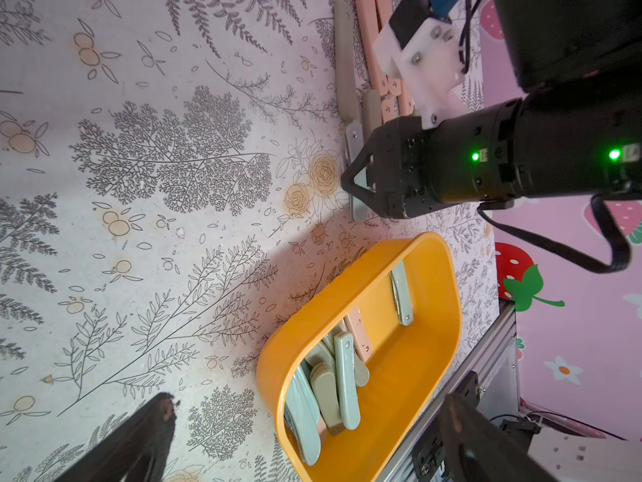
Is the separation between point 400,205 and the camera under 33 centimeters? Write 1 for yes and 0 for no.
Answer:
1
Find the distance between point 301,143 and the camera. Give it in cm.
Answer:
25.6 centimeters.
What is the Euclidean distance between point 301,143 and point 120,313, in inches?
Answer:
7.6 inches.
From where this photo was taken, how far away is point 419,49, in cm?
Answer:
18.5 centimeters.
